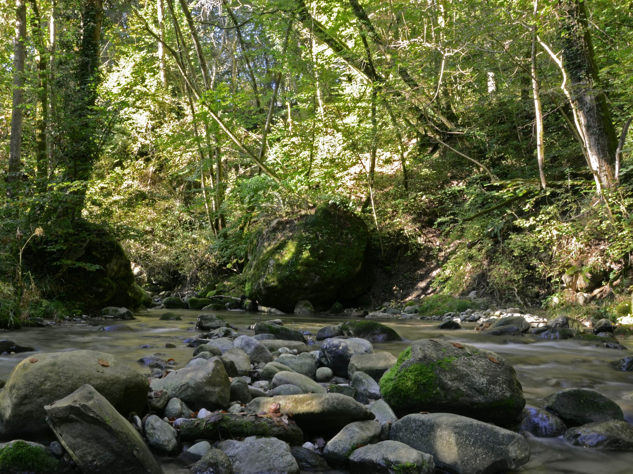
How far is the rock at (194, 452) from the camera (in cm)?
304.1
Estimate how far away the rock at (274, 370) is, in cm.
472.7
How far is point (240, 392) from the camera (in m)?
4.008
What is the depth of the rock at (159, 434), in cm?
311.1
